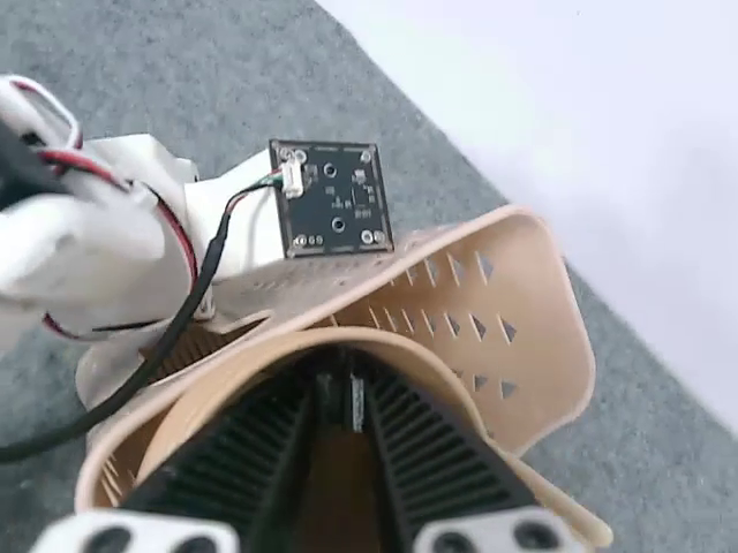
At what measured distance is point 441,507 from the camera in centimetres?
8.3

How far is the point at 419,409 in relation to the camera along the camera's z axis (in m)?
0.10

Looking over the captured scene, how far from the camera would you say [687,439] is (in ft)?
1.24

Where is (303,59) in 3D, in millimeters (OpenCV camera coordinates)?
(-46, -166, 413)

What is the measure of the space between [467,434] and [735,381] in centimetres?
37.7

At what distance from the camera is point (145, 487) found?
0.08 meters

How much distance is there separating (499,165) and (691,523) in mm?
282

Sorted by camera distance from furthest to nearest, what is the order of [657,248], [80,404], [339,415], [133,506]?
[657,248] → [80,404] → [339,415] → [133,506]

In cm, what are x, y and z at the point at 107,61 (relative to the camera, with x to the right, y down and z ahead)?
(-17.5, -14.3, 36.1)

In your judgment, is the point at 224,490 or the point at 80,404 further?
the point at 80,404

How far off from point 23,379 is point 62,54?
0.725 ft

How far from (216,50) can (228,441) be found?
1.205 feet

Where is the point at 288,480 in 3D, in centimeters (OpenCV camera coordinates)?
(-1.3, 3.8, 9.5)

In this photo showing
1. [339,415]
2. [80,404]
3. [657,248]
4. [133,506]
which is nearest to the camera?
[133,506]

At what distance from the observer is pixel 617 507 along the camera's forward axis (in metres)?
0.34

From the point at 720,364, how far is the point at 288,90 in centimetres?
37.4

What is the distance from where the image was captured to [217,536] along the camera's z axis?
72 millimetres

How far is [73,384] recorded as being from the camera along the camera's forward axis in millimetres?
272

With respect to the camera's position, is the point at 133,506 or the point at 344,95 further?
the point at 344,95

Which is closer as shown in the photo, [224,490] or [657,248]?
[224,490]

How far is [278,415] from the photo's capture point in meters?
0.10

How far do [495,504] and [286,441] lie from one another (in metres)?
0.04

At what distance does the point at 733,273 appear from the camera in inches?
13.20
